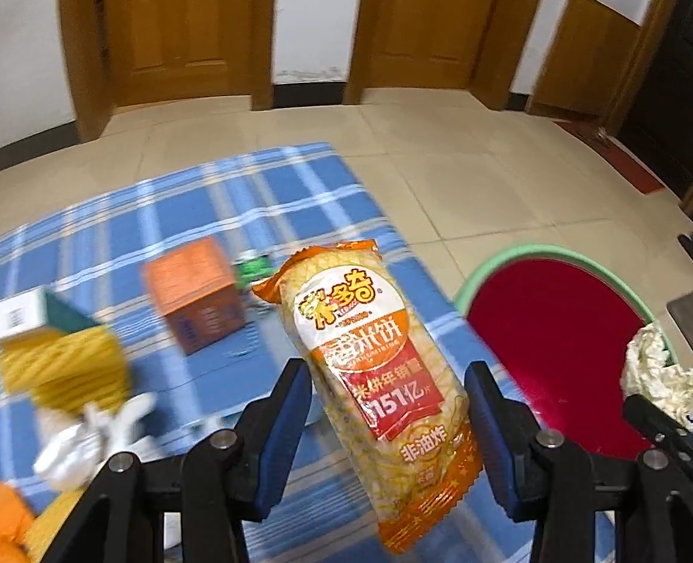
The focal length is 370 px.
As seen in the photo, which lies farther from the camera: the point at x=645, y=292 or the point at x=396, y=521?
point at x=645, y=292
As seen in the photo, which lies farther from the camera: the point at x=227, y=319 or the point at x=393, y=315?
point at x=227, y=319
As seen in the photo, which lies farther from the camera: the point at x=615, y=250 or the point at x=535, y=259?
point at x=615, y=250
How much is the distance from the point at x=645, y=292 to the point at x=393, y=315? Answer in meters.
1.433
